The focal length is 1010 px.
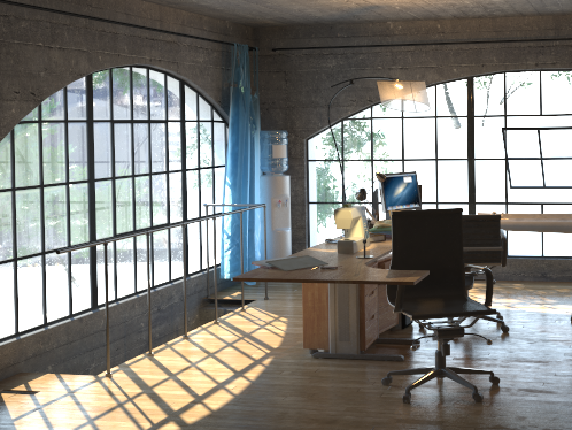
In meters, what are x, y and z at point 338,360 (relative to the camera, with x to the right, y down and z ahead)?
(0.34, 0.93, 6.61)

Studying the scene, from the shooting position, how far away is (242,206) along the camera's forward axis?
899cm

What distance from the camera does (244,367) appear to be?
6524 mm

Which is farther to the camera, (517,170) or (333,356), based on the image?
(517,170)

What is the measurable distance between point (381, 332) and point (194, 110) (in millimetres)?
23740

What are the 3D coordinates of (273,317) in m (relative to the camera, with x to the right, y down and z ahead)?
(-0.09, 0.81, 8.14)

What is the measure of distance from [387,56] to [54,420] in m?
5.47

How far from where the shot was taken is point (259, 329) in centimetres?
771

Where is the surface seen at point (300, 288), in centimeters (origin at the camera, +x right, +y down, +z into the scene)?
(14, 68, 957)

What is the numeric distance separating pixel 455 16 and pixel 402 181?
6.83ft

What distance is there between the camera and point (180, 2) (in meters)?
8.19

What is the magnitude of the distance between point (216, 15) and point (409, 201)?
99.6 inches

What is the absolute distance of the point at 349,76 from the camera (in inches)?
392

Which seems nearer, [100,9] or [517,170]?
[100,9]

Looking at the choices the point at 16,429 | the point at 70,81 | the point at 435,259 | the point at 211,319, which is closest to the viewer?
the point at 16,429

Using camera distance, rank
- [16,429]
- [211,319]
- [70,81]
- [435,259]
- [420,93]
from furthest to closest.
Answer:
[211,319] > [420,93] > [70,81] > [435,259] > [16,429]

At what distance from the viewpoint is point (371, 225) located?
7.60 m

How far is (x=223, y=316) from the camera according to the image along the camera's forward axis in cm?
827

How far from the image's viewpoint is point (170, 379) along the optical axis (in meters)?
6.28

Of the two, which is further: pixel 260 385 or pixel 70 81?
pixel 70 81

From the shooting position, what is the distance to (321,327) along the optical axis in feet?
22.0

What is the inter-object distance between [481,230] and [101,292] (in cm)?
1543

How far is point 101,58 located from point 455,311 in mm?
3386
